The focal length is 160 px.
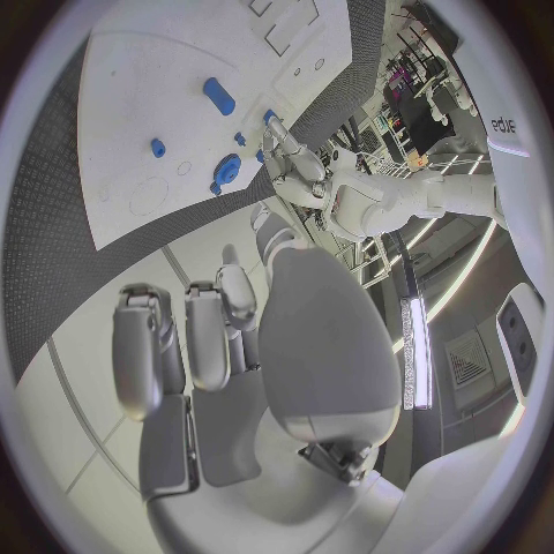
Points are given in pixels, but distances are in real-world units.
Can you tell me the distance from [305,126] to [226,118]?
284 millimetres

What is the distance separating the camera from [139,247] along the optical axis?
0.781 feet

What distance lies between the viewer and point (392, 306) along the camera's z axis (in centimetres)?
222.1

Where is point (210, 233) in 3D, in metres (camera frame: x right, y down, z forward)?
(-0.499, -0.285, 1.196)

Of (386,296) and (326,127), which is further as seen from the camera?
(386,296)

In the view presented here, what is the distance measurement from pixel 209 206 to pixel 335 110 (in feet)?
1.473

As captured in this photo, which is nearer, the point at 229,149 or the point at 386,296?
the point at 229,149

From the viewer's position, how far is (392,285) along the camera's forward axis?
7.568ft

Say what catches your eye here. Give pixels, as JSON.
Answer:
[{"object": "white panel", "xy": [504, 122]}]

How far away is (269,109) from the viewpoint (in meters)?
0.204

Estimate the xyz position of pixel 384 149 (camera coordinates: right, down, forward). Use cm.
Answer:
(203.1, -184.1, 199.0)

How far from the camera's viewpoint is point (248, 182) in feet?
1.384

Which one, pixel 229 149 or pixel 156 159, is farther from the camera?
pixel 229 149

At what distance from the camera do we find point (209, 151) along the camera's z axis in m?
0.207

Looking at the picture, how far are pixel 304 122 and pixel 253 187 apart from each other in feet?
0.749

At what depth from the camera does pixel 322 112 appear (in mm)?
330

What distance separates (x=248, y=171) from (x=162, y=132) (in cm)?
27.0

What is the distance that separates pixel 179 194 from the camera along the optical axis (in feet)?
0.762
